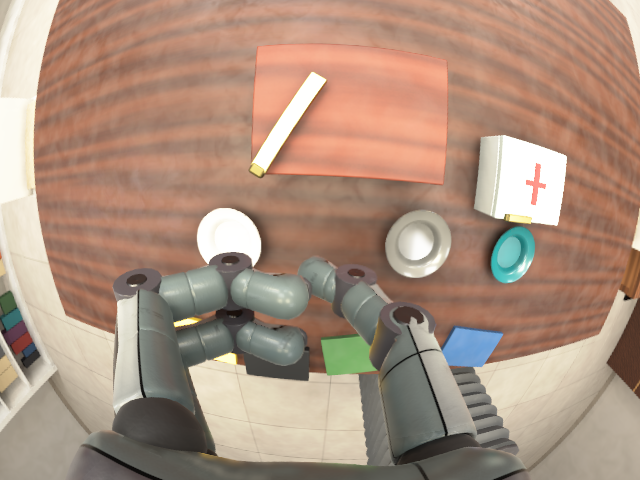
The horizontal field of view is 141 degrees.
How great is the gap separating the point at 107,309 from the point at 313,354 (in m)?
0.474

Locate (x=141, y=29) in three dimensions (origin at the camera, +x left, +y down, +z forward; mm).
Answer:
(309, -365, 265)

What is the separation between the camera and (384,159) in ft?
0.790

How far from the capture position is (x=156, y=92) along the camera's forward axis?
0.999 feet

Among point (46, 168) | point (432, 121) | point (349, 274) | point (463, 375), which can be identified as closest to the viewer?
point (349, 274)

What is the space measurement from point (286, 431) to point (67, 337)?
2.321 m

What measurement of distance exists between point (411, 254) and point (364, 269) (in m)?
0.274

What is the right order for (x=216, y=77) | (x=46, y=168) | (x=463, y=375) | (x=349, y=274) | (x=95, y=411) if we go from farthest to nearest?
(x=95, y=411) → (x=463, y=375) → (x=46, y=168) → (x=216, y=77) → (x=349, y=274)

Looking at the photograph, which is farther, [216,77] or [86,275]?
[86,275]

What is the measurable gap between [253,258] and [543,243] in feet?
1.661

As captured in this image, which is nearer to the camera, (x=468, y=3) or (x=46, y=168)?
(x=468, y=3)

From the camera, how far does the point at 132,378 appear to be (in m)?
0.037

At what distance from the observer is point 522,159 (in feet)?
0.851

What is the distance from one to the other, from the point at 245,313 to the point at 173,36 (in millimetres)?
444

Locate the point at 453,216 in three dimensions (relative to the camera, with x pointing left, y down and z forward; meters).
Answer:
(-0.198, -0.035, 0.348)

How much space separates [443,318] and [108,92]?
2.369ft

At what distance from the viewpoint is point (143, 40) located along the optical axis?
0.895ft

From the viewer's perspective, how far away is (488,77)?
27.9cm

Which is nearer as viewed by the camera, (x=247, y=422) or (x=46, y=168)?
(x=46, y=168)

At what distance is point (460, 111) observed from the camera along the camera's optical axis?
0.301 meters

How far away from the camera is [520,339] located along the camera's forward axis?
41.7cm

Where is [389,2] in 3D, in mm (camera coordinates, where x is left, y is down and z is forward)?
(-101, -345, 255)

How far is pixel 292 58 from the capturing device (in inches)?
8.38
